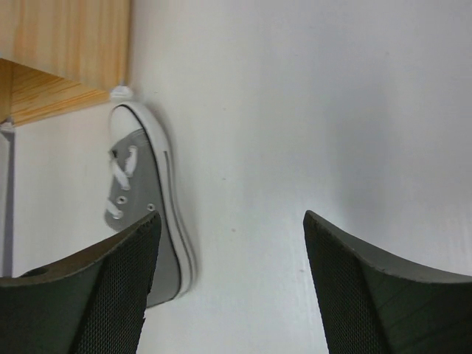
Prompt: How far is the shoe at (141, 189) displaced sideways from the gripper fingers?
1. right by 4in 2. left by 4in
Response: 2

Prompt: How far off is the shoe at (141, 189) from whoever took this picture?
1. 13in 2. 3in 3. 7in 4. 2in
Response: 1

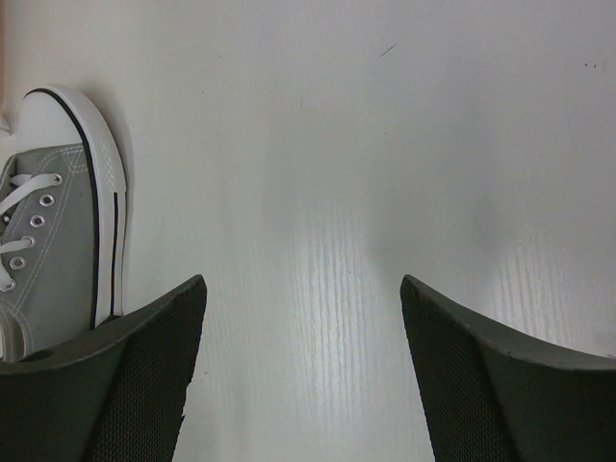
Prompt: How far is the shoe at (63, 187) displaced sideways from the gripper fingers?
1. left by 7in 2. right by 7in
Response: 1

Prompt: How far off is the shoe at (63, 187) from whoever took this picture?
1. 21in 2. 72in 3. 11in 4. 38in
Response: 3

